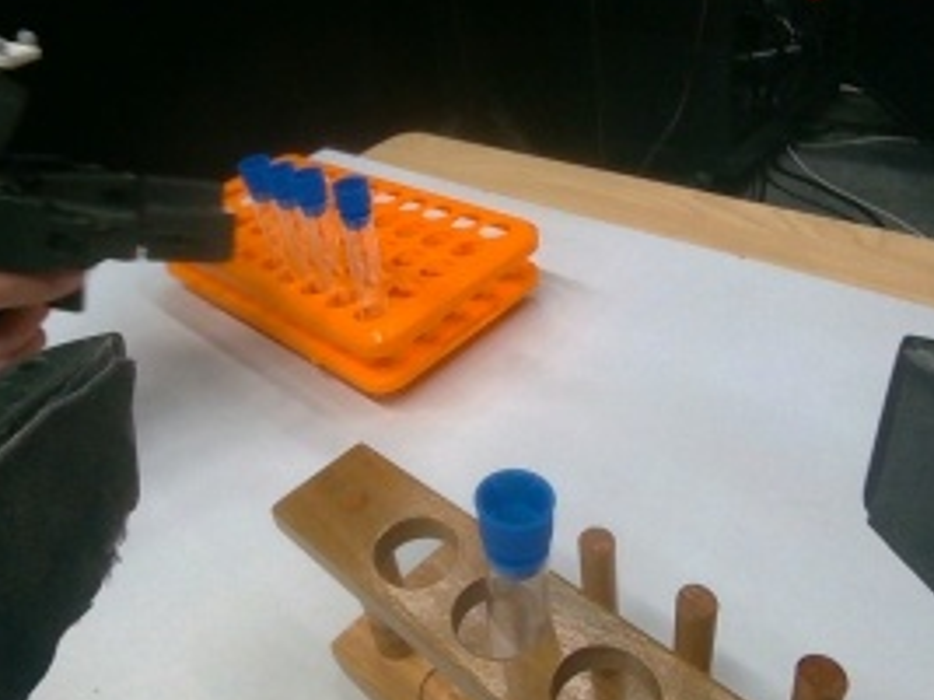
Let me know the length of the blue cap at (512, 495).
2.1 centimetres
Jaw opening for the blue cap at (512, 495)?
1.4 centimetres
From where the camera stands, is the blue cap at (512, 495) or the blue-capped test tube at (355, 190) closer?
the blue cap
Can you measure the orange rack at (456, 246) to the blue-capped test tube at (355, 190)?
9.5 centimetres
